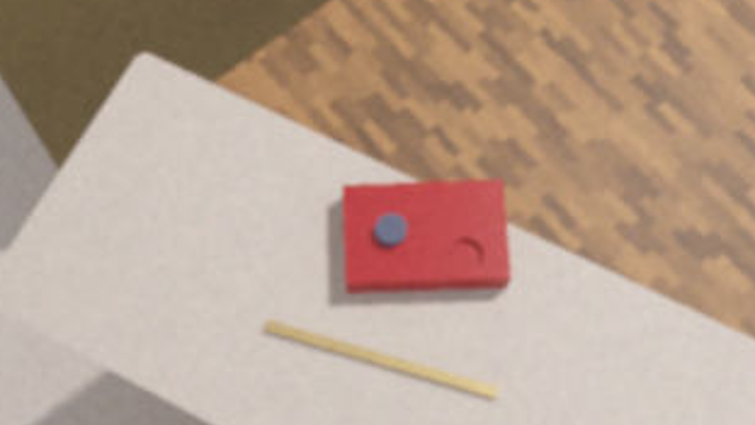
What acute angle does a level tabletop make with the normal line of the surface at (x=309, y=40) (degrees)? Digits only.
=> 90
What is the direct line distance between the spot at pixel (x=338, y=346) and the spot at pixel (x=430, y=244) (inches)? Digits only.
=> 4
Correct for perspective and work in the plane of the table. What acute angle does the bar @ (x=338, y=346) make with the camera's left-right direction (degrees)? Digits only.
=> 16
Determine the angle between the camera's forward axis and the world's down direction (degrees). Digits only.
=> 22
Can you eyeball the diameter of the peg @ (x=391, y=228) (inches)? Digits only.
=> 1
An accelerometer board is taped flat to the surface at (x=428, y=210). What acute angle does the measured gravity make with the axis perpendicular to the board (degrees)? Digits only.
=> 0
